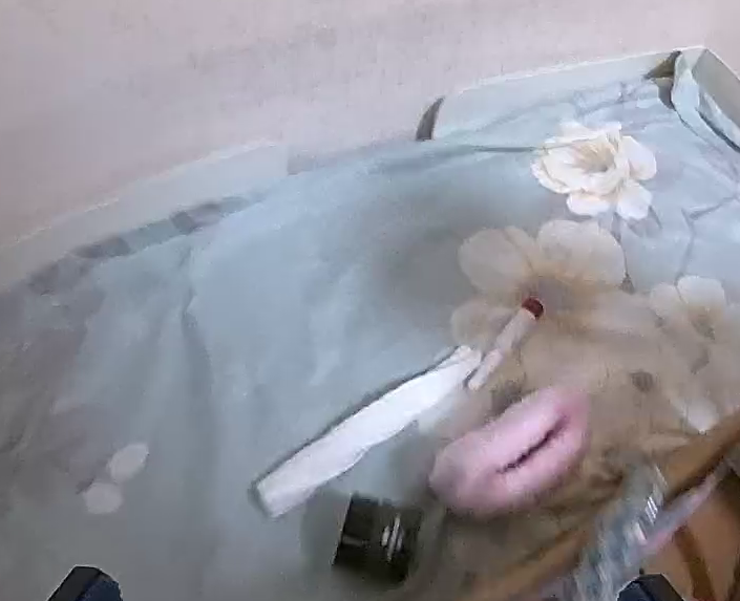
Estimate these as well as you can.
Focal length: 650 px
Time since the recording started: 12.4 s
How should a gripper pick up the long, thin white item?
Grip it gently across its narrow width near the middle, so it stays balanced and isn't crushed.
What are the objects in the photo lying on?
A floral-patterned cloth
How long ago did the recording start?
The recording started 12.4 seconds ago.
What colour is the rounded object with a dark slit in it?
The rounded object with a slit is pink.
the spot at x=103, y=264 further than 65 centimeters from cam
No
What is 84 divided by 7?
84 divided by 7 is 12.
